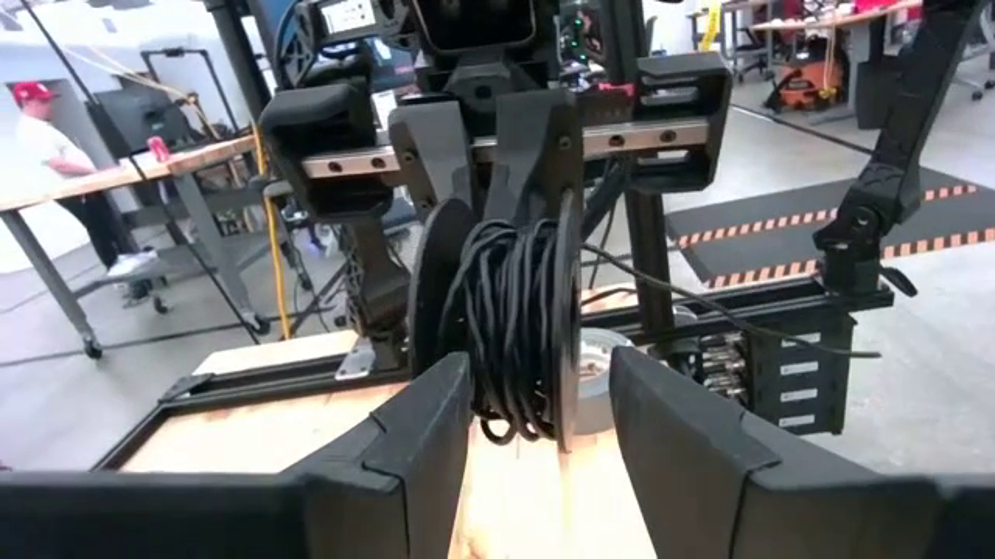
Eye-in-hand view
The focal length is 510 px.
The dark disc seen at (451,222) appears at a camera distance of 14.2cm.
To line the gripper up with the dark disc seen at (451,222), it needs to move 2.4cm left.
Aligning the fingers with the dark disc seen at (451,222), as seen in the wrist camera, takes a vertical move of 2.3cm up.
